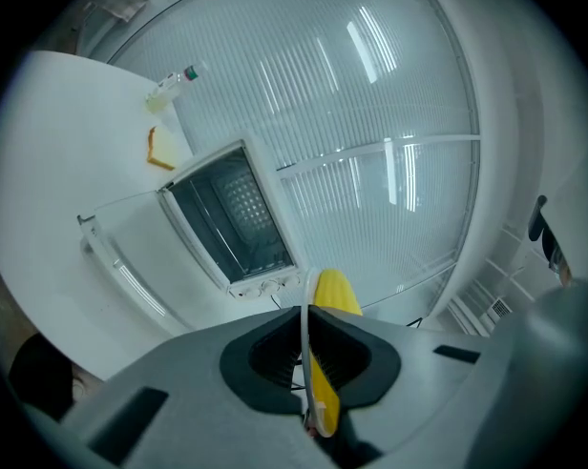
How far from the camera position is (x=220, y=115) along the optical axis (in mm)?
408

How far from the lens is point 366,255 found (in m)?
0.757

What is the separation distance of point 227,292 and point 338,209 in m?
0.545

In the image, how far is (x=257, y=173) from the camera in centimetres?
27.0

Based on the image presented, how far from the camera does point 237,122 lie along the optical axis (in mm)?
427

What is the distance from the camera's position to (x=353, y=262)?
773mm

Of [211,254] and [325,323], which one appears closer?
[325,323]

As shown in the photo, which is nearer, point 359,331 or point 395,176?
point 359,331

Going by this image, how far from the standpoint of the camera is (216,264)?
387 millimetres

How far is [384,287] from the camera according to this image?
91.2 centimetres

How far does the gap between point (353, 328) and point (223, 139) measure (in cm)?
33.7

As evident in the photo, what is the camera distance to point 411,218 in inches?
26.00

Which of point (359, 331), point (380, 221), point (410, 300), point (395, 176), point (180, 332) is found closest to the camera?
point (359, 331)

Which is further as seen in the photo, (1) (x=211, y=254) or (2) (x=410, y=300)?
(2) (x=410, y=300)

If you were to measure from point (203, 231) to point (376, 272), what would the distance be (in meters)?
0.941

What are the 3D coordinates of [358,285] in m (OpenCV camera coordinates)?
(0.425, 0.339, 0.871)

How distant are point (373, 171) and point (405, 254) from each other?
0.593 metres

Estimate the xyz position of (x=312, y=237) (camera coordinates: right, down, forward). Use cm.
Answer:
(8.9, 1.6, 68.3)

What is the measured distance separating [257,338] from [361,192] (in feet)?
2.160

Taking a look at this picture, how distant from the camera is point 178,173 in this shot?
0.261 m

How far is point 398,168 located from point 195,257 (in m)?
0.849

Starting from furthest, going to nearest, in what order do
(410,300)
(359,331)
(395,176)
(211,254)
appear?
1. (410,300)
2. (395,176)
3. (211,254)
4. (359,331)

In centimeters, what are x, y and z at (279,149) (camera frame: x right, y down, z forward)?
(-5.6, -31.6, 48.6)
